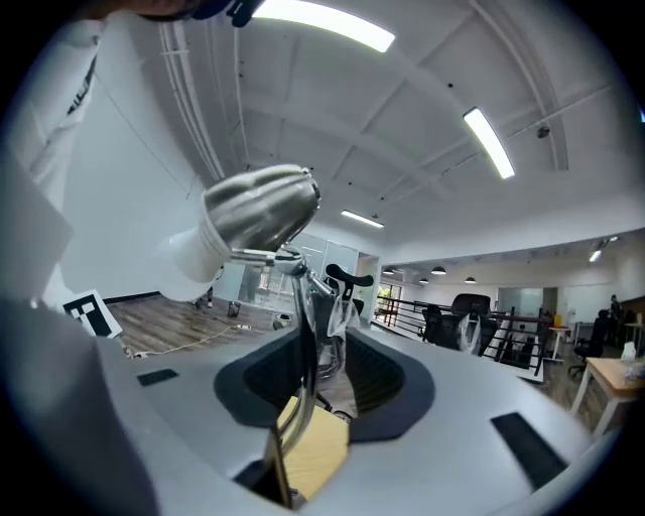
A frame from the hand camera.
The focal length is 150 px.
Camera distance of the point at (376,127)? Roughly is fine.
~7 ft

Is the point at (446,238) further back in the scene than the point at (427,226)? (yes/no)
no

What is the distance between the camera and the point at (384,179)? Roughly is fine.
~11 ft

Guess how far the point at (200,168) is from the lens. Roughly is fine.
~8 ft

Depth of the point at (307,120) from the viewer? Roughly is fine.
~8 ft

